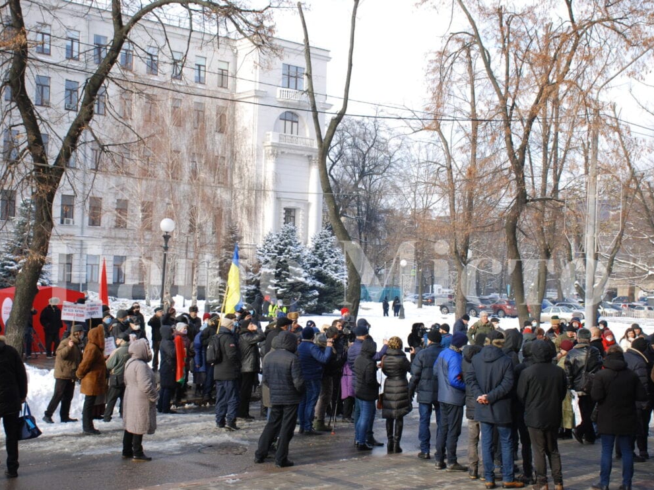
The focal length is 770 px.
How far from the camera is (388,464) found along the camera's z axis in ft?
34.8

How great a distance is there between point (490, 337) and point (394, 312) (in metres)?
36.4

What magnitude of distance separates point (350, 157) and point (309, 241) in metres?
11.8

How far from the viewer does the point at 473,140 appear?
87.1ft

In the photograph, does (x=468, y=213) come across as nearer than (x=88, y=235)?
Yes

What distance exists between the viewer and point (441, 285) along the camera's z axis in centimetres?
5298

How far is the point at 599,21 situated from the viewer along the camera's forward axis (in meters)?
23.6

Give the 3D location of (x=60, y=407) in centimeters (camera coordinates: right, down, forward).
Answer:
(-482, 295, 1385)

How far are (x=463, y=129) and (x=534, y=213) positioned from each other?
3.94m

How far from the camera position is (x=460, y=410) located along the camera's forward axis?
10479mm

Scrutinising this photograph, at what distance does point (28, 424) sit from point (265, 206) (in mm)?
51685

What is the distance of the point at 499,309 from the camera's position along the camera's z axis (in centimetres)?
5035

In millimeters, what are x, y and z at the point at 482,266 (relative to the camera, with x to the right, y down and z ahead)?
(8631, 1207, 42580)

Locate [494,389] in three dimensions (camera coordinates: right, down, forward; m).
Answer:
(2.04, 1.76, 9.37)

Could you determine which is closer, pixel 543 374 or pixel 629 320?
pixel 543 374

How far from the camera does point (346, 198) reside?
72.1m

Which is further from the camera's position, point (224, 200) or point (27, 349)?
point (224, 200)

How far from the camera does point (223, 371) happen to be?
1248 cm

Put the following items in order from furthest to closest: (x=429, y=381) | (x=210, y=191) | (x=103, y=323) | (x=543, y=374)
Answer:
(x=210, y=191)
(x=103, y=323)
(x=429, y=381)
(x=543, y=374)

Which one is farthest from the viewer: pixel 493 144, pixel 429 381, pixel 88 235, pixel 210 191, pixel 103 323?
pixel 88 235

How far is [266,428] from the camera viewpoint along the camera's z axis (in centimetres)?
1046

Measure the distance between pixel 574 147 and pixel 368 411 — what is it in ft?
66.7

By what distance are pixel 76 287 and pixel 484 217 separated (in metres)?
35.2
